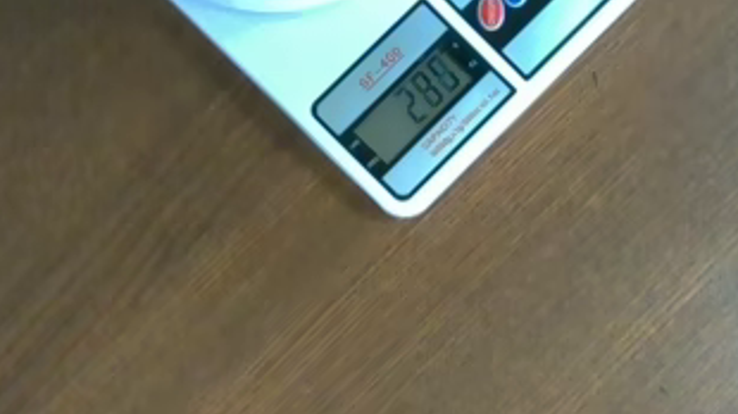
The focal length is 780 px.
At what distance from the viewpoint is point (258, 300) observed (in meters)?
0.335

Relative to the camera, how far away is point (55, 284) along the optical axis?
1.132 feet

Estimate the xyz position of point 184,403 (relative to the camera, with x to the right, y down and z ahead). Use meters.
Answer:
(-0.078, 0.084, 0.329)

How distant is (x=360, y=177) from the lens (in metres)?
0.324

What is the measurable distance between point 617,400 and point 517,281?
65 mm

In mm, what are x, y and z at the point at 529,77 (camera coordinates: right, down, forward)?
(68, -54, 328)

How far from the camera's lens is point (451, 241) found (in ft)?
1.090

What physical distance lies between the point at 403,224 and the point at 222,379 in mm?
102

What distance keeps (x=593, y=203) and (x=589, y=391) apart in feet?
0.264

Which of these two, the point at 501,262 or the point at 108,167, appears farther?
the point at 108,167

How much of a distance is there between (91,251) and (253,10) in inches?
4.95

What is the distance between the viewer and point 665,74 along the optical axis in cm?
33.9

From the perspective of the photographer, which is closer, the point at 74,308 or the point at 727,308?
the point at 727,308

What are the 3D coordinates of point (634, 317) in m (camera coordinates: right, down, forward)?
(0.113, 0.047, 0.318)

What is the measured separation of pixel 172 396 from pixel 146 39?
0.161 metres

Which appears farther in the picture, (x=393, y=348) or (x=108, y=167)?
(x=108, y=167)

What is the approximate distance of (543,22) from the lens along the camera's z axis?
13.01 inches

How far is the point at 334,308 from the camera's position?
1.086 ft

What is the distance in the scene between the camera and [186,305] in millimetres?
337

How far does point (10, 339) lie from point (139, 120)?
0.111 metres

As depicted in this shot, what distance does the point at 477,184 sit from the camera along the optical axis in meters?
0.336
